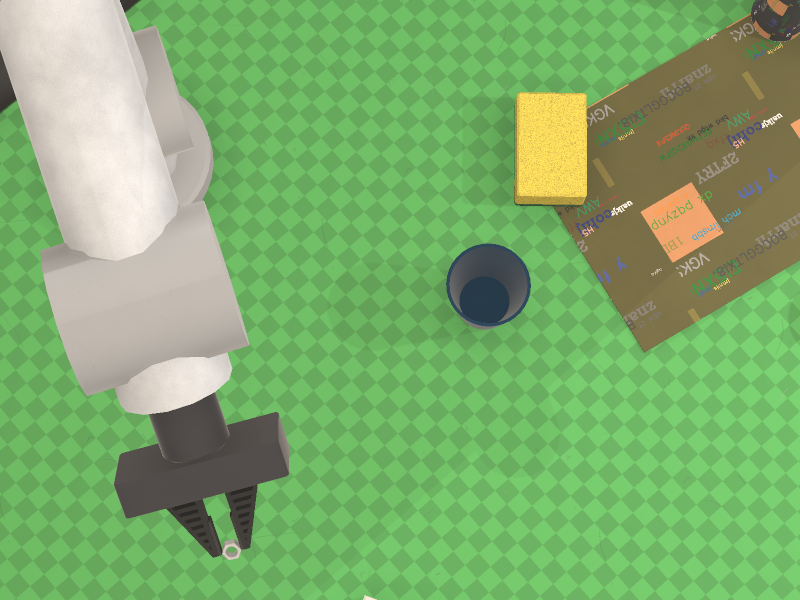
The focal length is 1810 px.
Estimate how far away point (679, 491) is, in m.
1.641
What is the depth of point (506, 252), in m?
1.606
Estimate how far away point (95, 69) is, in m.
1.208
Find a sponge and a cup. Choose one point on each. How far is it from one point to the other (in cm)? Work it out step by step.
Sponge: at (550, 149), depth ≈ 165.9 cm
Cup: at (488, 285), depth ≈ 167.3 cm
Offset in the image plane ≈ 13.6 cm
Depth offset = 167.3 − 165.9 = 1.4 cm
Total distance = √(offset in the image plane² + depth offset²) = √(13.6² + 1.4²) = 13.7 cm
